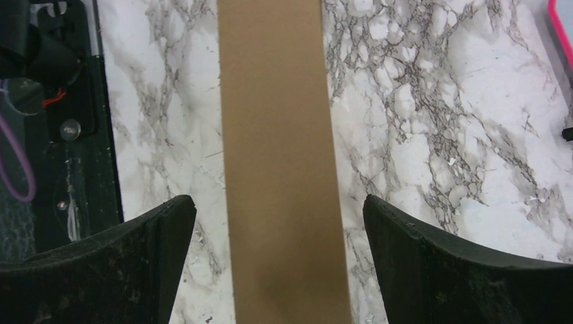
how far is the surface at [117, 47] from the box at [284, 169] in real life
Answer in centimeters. Just about 37.2 centimeters.
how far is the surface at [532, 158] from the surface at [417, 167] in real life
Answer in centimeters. Just about 11.5 centimeters.
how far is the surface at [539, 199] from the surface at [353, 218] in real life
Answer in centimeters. Just about 19.0 centimeters.
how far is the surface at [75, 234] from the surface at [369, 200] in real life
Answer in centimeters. Just about 40.0 centimeters.
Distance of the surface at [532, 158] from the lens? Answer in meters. It's roughly 0.305 meters from the lens.
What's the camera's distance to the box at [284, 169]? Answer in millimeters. The box at [284, 169] sits about 156 millimeters away.
